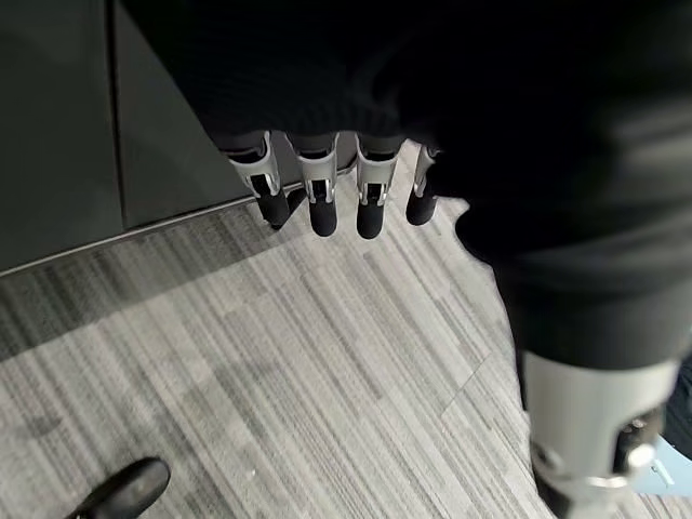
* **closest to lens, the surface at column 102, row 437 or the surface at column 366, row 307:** surface at column 102, row 437
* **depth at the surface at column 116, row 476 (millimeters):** 484
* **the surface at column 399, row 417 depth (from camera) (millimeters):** 740
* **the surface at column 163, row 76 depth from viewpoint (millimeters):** 254
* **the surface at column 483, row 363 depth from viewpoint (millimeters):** 936
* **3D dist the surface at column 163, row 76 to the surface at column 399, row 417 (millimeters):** 707
